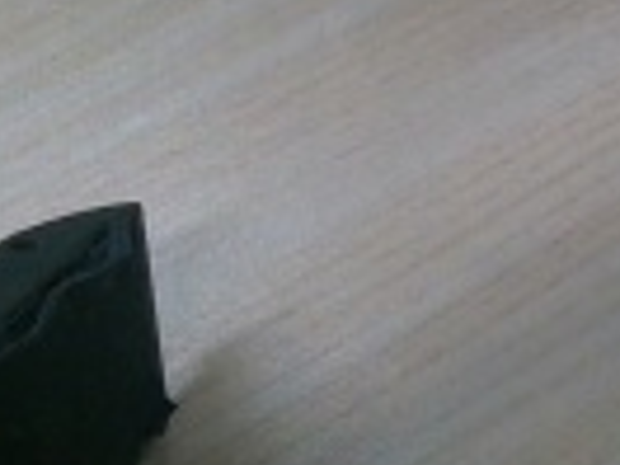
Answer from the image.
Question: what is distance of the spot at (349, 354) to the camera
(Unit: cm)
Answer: 10.8 cm

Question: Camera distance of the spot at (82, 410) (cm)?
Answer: 8.2 cm

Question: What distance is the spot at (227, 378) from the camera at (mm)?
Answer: 109 mm

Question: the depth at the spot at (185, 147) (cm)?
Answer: 12.2 cm

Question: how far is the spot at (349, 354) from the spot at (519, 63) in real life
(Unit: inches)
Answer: 1.6 in

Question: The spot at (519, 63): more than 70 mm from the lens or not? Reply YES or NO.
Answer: YES

